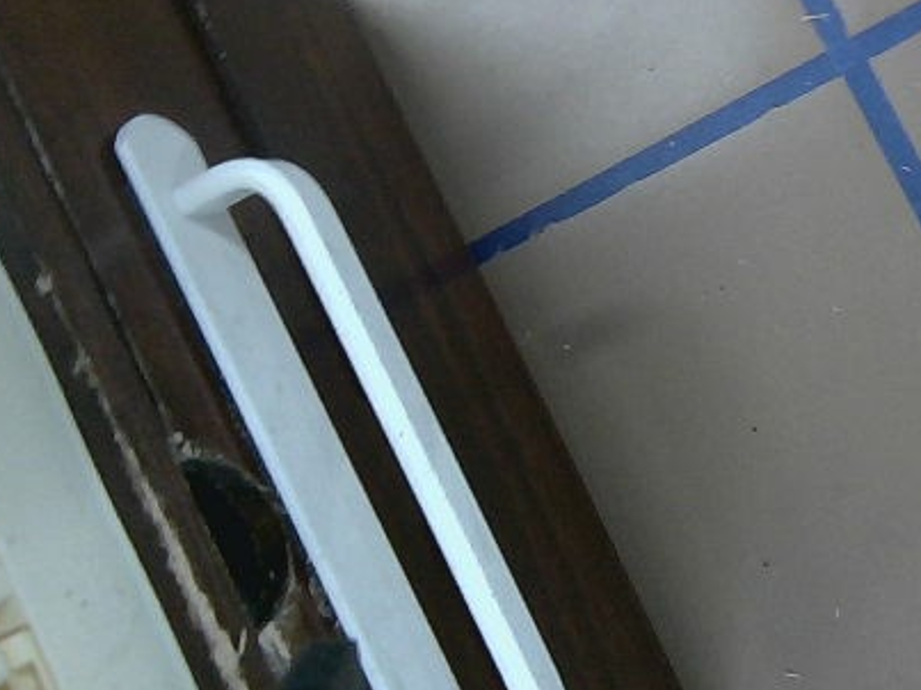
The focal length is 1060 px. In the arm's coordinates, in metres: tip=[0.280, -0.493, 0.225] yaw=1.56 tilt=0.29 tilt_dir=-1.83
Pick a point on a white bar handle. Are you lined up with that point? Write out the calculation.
White bar handle: pixel (188, 195)
Going straight down, the gripper lands at: (812, 412)
Error right in the picture ≈ -0.128 m
Error up in the picture ≈ 0.076 m
Picture right, in the arm's axes = (cos(yaw), sin(yaw)) = (cos(1.56), sin(1.56)) = (0.011, 1.000)
Picture up, in the arm's axes = (-sin(yaw), cos(yaw)) = (-1.000, 0.011)
Move = error right · picture right + error up · picture up = -0.128 · (0.011, 1.000) + 0.076 · (-1.000, 0.011) = (-0.077, -0.127) m
Target = tip + move = (0.280, -0.493) + (-0.077, -0.127) = (0.203, -0.620) m
Distance to move = √((-0.077)² + (-0.127)²) = 0.149 m
Lined up (within 0.02 m)? 0.149 ≥ 0.02, so no
